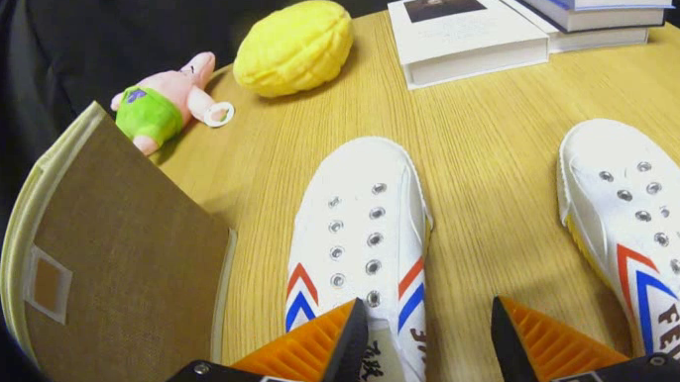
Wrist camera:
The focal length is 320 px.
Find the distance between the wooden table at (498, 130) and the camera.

0.236 m

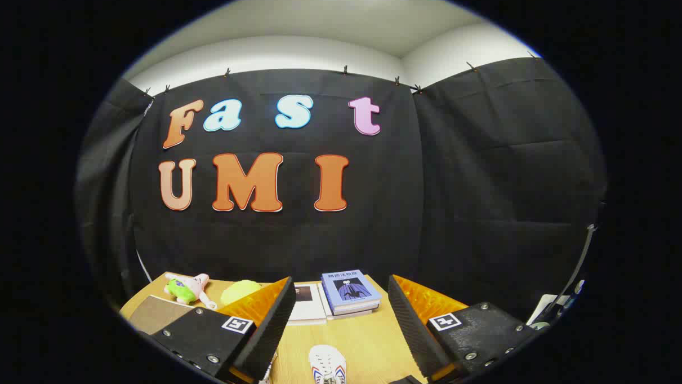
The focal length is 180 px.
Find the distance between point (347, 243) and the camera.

0.915 m

